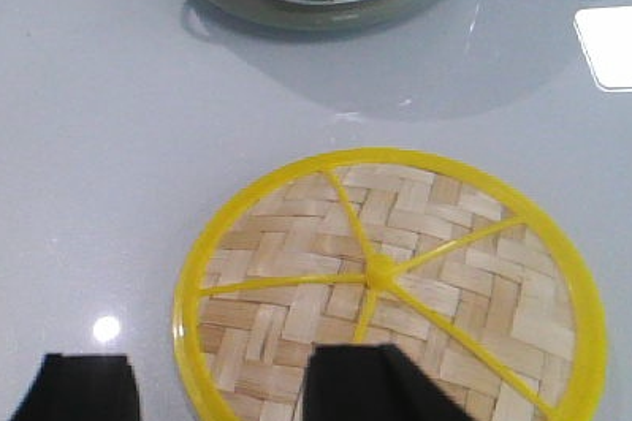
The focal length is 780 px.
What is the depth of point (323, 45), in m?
0.568
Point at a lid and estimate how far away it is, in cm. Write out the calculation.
Pixel: (369, 246)
Edge pixels: (177, 354), (592, 285)
Apparent size = √((592 − 177)² + (354 − 285)²) = 421 px
Physical size ≈ 21.5 cm
Distance from the camera = focal length × physical size / apparent size = 780 × 21.5 / 421 = 39.8 cm
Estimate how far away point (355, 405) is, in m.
0.097
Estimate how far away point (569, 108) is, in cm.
50.3
